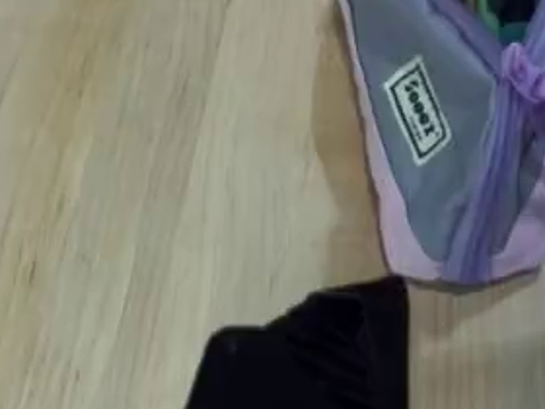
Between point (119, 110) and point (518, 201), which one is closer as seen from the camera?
point (518, 201)

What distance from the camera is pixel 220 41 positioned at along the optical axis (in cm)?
36.2

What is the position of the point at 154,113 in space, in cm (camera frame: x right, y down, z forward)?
(-5.3, -4.1, 34.7)

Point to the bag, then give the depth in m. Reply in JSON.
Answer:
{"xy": [460, 121], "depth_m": 0.247}

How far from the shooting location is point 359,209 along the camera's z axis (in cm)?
31.5

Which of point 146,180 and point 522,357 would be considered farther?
point 146,180

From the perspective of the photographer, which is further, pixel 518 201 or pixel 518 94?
pixel 518 201

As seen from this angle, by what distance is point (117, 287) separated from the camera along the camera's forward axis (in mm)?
311

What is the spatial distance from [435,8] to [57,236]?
0.607ft

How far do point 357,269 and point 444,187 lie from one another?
6.4cm

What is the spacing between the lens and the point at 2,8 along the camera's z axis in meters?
0.382

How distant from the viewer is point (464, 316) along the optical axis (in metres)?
0.288

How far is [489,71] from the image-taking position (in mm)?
232

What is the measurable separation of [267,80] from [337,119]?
40mm

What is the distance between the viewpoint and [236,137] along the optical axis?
0.337m

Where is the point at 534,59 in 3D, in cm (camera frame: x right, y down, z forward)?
(8.6, -4.9, 22.7)

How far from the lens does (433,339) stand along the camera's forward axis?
11.19 inches
